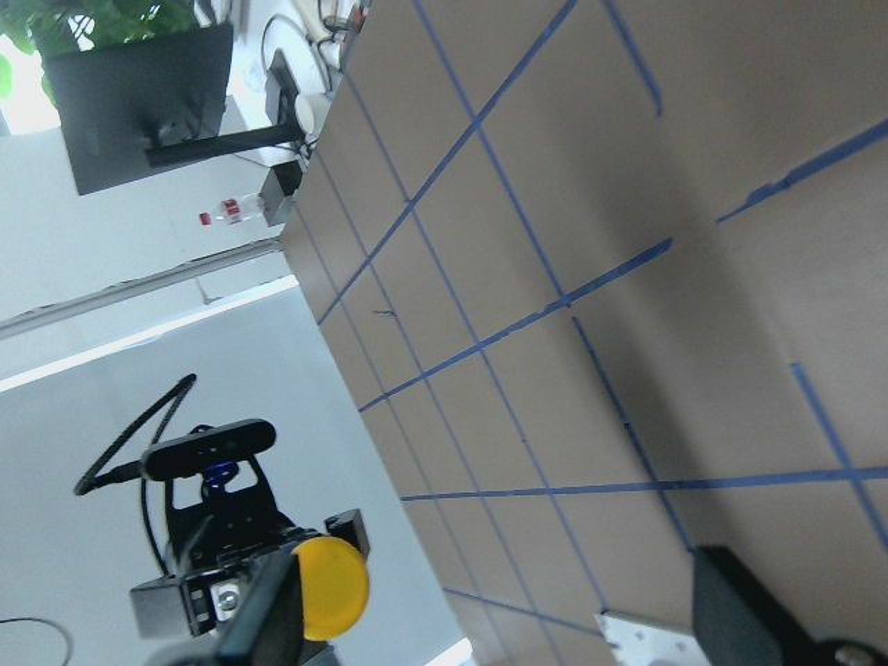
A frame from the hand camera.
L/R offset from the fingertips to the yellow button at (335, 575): 6 centimetres to the left
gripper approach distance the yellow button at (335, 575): 13 centimetres
